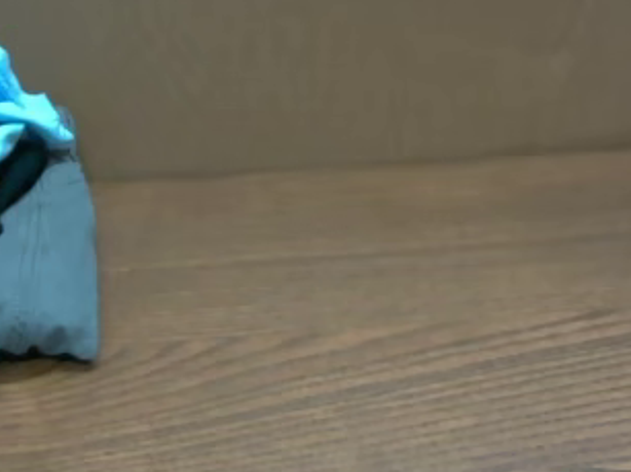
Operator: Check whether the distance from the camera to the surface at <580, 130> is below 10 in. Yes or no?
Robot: No
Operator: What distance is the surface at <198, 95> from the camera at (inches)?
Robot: About 22.7 in
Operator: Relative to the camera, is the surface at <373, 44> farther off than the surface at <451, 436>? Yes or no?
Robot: Yes
